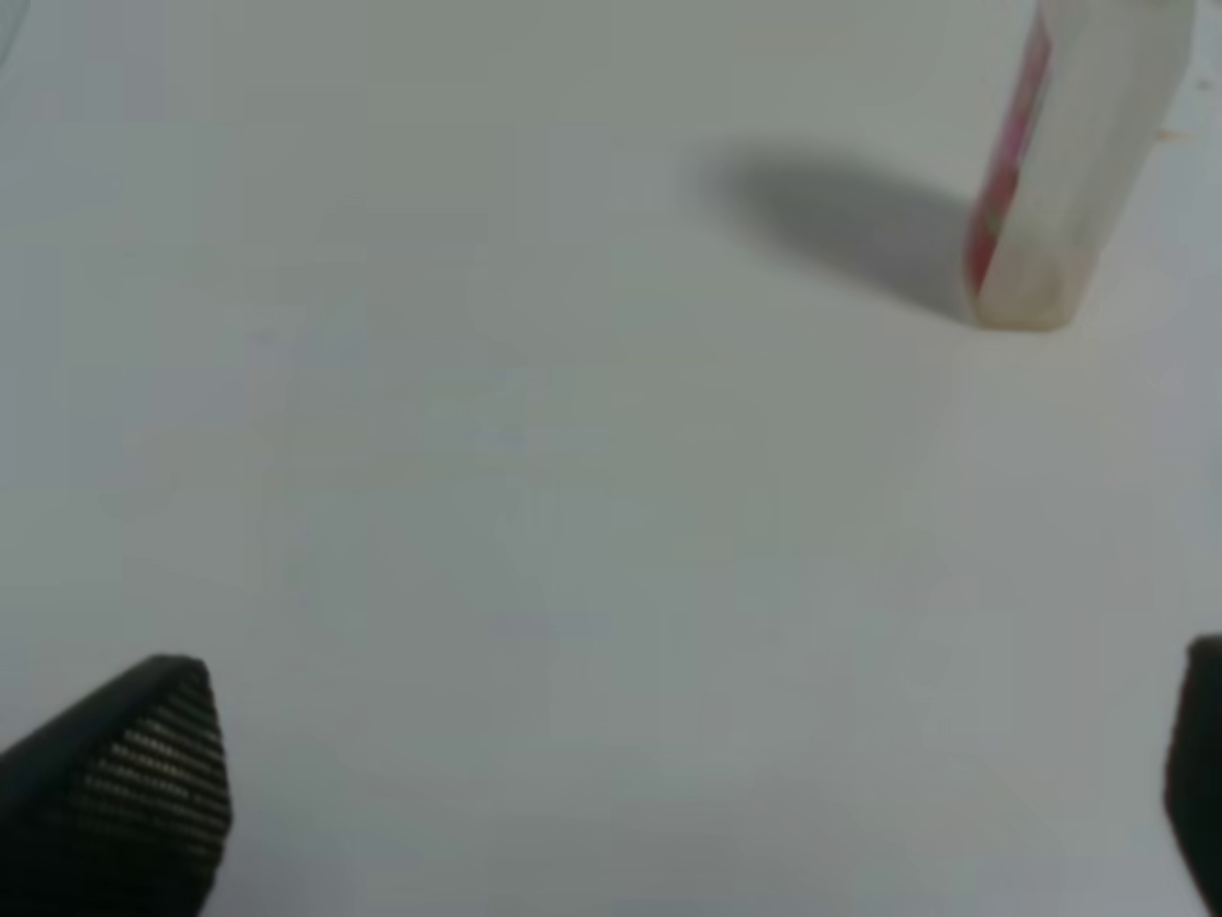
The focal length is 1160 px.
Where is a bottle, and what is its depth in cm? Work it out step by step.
Pixel: (1104, 62)
Edge pixels: (1001, 136), (1134, 177)
Size in the image = sqrt((1134 - 1001)^2 + (177 - 136)^2) = 139 px
Physical size: about 4.6 cm
Distance = focal length * physical size / size in the image = 1160 * 4.6 / 139 = 38.4 cm
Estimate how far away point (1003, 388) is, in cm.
43.5
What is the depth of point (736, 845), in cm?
32.8
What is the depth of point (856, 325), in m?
0.454
